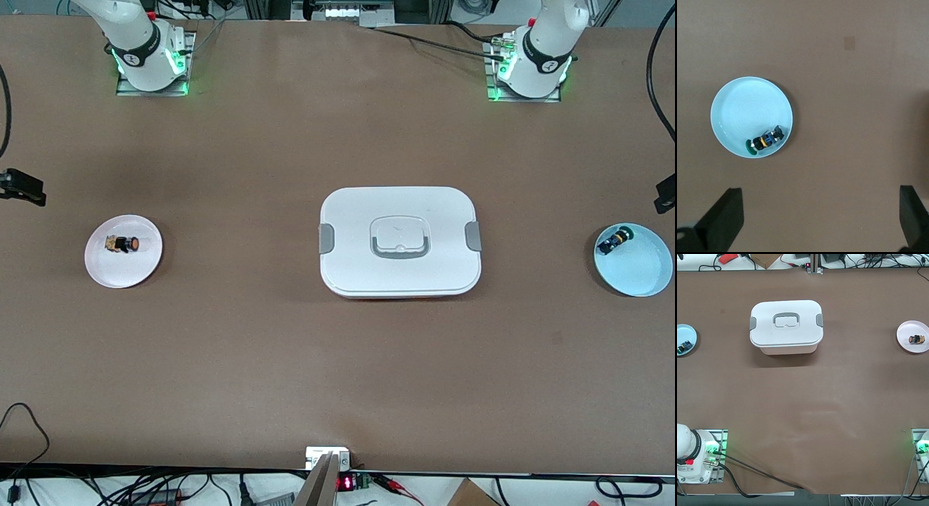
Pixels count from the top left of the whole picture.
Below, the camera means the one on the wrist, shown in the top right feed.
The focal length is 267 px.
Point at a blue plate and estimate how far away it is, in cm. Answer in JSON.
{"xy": [739, 106], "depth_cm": 60.5}
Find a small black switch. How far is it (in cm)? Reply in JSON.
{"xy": [765, 141], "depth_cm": 57.6}
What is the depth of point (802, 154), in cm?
61.4
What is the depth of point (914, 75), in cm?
58.9
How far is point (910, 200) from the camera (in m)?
0.129
